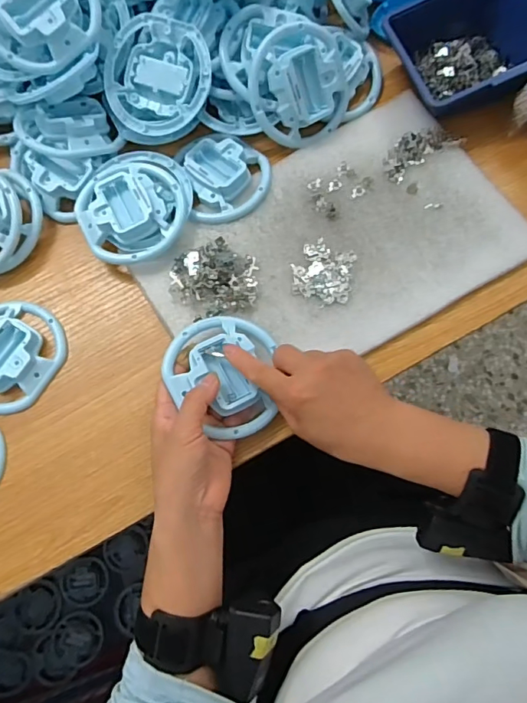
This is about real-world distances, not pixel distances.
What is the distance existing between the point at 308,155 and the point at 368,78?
0.110m

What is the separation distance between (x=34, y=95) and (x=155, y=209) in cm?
15.1

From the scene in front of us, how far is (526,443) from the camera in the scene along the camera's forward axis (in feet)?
1.109

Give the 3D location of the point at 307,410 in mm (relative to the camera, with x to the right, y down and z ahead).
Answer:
(31, 42, 342)

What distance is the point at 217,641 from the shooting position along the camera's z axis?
33.1cm

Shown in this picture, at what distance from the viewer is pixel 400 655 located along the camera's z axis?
26.2cm

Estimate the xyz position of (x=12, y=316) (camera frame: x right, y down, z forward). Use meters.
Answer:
(-0.230, -0.032, 0.440)

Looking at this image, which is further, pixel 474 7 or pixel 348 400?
pixel 474 7

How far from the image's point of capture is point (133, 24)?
445 mm

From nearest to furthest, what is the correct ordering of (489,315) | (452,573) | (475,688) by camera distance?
(475,688)
(452,573)
(489,315)

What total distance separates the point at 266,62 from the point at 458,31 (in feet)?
0.707

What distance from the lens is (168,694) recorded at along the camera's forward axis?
31.0cm

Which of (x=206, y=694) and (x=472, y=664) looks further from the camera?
(x=206, y=694)

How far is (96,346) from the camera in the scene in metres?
0.442

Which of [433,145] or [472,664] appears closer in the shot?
[472,664]

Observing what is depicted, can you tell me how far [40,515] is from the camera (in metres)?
0.402

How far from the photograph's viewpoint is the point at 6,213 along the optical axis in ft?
1.450

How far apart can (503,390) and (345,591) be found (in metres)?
0.865

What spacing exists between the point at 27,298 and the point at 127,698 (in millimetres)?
341

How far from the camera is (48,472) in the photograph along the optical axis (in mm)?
412

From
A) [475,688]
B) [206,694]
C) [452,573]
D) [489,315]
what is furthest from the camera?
[489,315]

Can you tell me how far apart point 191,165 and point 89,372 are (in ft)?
0.722

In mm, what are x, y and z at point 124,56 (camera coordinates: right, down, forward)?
(-131, -279, 452)
